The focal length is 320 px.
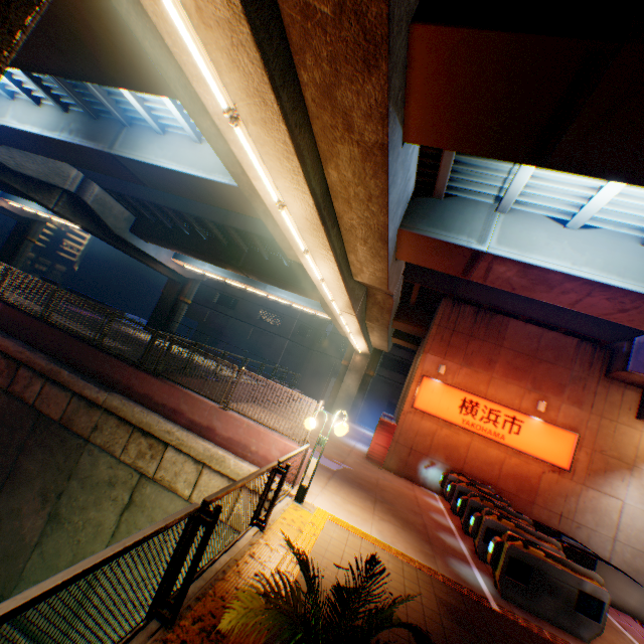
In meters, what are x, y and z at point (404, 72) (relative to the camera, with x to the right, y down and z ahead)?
(1.23, -3.74, 4.84)

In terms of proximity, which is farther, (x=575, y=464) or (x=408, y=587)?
(x=575, y=464)

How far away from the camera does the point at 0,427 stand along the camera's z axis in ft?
32.8

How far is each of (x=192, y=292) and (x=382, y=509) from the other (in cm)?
3274

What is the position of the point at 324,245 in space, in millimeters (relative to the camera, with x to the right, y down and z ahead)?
(70, -2142, 8961)

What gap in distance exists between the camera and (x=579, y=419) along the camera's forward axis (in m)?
14.0

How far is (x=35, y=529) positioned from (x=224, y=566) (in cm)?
845

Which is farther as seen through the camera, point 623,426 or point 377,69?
point 623,426

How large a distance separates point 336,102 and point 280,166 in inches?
63.0

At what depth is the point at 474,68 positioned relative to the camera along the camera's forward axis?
15.0ft

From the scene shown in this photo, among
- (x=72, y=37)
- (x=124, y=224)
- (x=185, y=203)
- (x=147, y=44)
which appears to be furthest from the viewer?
(x=124, y=224)

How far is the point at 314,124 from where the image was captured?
562 cm

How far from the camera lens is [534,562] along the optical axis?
6.88 meters

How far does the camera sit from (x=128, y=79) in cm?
787

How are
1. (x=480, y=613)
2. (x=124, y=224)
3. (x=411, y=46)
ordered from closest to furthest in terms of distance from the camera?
(x=411, y=46)
(x=480, y=613)
(x=124, y=224)

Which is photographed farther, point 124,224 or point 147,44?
point 124,224

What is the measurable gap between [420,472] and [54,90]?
22298 millimetres

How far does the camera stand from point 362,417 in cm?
3956

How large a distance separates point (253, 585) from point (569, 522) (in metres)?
16.0

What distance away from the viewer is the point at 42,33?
7.49 meters

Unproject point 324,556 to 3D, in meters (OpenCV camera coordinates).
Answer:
(0.04, 4.08, 5.59)

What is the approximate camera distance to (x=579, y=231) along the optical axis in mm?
8500

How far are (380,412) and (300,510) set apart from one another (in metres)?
33.9
